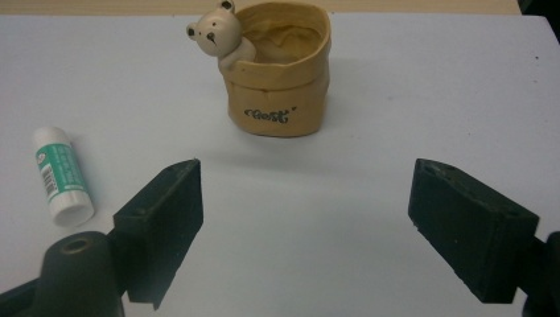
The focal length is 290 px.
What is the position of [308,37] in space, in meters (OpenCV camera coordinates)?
(0.022, -0.090, 0.214)

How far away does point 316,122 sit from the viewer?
0.728 ft

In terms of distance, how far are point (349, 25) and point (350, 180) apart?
0.604ft

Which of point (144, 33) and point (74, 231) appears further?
point (144, 33)

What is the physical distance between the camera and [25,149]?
27.2cm

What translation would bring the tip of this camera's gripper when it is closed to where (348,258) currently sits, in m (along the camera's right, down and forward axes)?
(0.034, 0.055, 0.065)

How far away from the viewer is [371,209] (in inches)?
7.55

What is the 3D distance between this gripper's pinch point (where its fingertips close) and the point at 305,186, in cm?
9.7

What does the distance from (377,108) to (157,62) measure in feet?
0.781

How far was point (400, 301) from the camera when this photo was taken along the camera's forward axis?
0.527 feet

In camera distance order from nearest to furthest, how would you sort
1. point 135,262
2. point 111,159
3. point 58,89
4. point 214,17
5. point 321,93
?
1. point 135,262
2. point 214,17
3. point 321,93
4. point 111,159
5. point 58,89

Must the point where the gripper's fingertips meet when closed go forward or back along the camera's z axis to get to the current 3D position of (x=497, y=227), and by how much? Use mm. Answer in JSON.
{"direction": "back", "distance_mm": 49}

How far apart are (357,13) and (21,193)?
364mm

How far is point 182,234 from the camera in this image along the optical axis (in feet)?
0.266

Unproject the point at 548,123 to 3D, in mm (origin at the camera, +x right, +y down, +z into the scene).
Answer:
(196, -25, 208)

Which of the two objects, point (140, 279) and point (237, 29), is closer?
point (140, 279)

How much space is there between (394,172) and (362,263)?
0.069m

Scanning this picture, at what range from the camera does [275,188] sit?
0.211 meters

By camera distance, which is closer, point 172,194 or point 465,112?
point 172,194

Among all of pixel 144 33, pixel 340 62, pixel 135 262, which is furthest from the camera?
pixel 144 33

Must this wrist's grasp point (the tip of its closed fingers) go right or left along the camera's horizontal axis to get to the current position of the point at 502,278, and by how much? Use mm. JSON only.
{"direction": "right", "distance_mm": 43}

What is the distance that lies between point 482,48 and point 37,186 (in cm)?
41.0

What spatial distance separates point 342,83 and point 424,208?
0.189 meters

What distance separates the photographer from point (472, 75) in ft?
0.792

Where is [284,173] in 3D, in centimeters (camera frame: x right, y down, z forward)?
(0.4, 1.2, 21.6)

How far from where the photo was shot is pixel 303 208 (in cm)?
19.9

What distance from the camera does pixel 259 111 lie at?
0.666 feet
